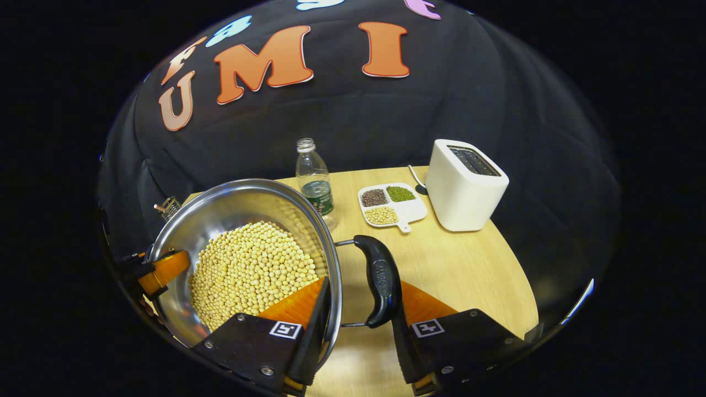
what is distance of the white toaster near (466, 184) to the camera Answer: 20.9 centimetres
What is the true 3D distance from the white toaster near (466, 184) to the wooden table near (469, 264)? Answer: 14.1 centimetres
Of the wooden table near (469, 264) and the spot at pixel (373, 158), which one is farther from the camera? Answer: the spot at pixel (373, 158)
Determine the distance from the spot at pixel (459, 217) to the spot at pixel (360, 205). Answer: 18.7 centimetres
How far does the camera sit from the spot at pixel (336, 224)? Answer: 31.6 centimetres
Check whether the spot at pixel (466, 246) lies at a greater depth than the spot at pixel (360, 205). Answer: no
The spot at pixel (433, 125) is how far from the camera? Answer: 47.8 centimetres
